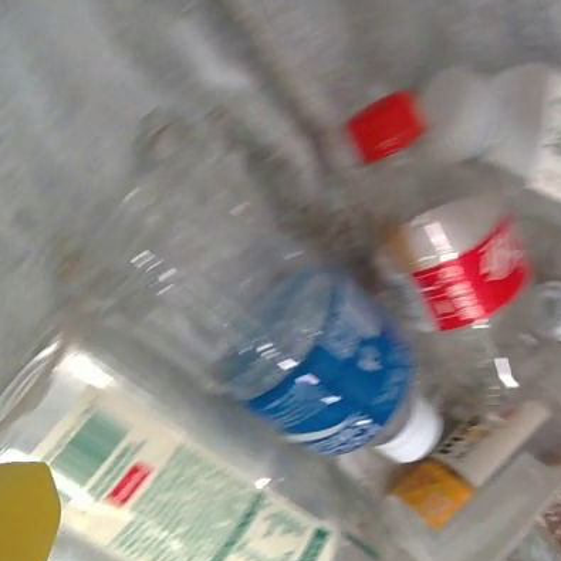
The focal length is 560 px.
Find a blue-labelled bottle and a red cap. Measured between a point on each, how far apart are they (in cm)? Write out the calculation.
Blue-labelled bottle: pixel (191, 266), depth ≈ 22.8 cm
Red cap: pixel (389, 124), depth ≈ 21.6 cm
Gap in the image plane ≈ 9.7 cm
Depth gap = 22.8 - 21.6 = 1.2 cm
Straight-line distance = √(gap in the image plane² + depth gap²) = √(9.7² + 1.2²) = 9.8 cm
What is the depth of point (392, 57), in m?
0.262
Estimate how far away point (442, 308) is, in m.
0.232
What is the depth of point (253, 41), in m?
0.229
